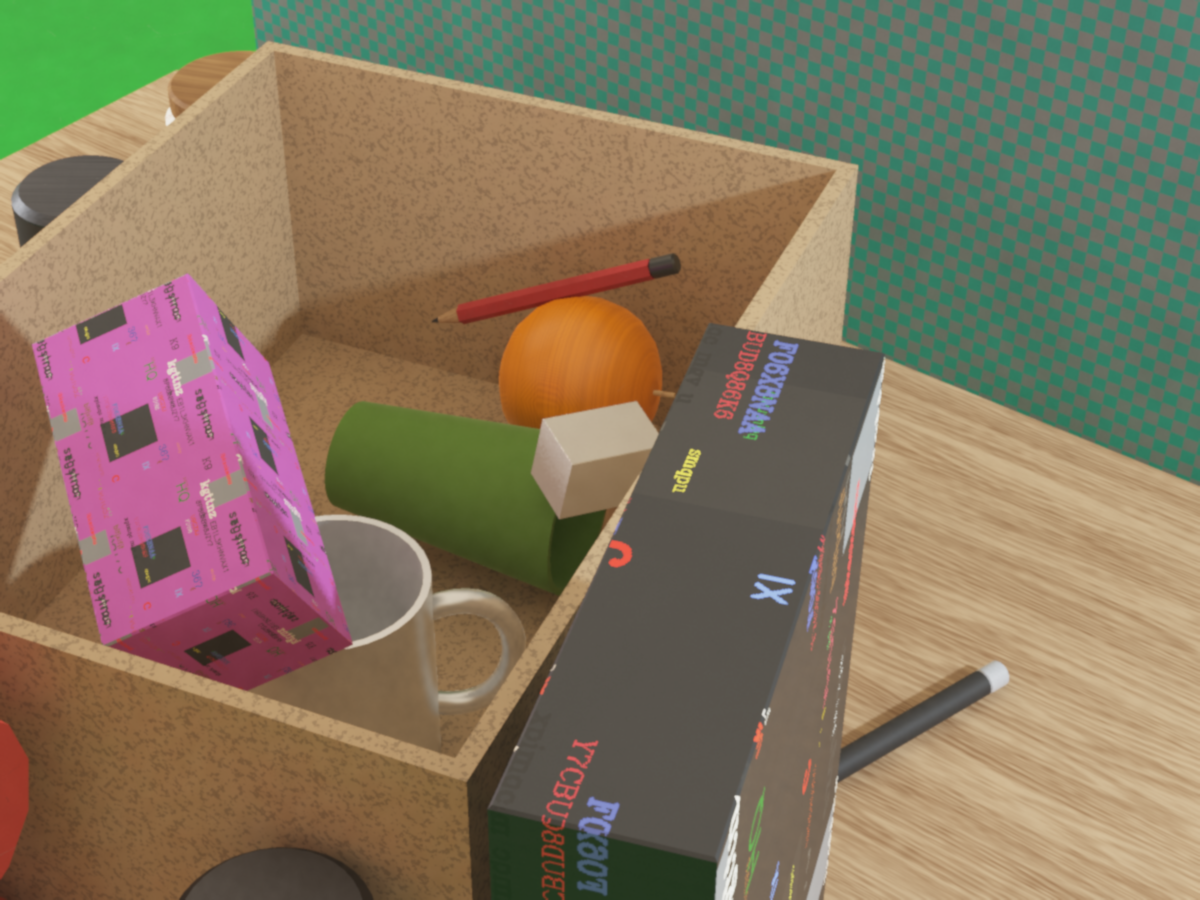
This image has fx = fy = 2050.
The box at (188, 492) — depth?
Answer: 71.8 centimetres.
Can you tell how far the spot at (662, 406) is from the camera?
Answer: 102.7 centimetres.
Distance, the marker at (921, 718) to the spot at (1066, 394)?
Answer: 32.7 centimetres.
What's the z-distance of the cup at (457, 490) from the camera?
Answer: 89.1 centimetres.
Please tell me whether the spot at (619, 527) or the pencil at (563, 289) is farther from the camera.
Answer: The pencil at (563, 289).
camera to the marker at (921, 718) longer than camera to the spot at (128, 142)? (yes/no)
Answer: No.
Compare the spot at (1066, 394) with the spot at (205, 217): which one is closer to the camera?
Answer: The spot at (205, 217).
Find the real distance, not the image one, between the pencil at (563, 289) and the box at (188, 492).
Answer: 27.7 centimetres.
